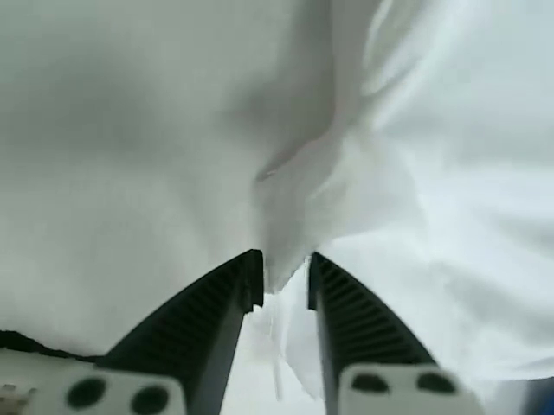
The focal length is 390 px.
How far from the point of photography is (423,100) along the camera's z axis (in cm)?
15.6

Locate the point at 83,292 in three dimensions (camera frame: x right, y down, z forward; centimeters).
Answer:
(-8.8, 3.7, 17.0)

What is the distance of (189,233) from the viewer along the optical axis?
0.548 ft

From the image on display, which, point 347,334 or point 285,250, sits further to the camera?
point 285,250

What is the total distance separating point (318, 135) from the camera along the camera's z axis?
0.159 metres

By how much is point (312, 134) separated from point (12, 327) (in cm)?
15.6

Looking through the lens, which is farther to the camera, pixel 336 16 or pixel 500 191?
pixel 500 191

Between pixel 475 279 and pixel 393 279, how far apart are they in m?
0.043

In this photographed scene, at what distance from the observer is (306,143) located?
0.524ft

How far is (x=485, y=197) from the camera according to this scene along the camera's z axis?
174 mm

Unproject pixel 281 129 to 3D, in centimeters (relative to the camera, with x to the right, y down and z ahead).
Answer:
(-0.2, -3.2, 15.7)

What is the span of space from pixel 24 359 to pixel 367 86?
7.33 inches

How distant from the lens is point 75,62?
0.142 metres

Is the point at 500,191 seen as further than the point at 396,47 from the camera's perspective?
Yes

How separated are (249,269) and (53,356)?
0.116 m

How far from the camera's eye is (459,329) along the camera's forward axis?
0.197 metres

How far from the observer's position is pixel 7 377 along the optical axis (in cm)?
16.3
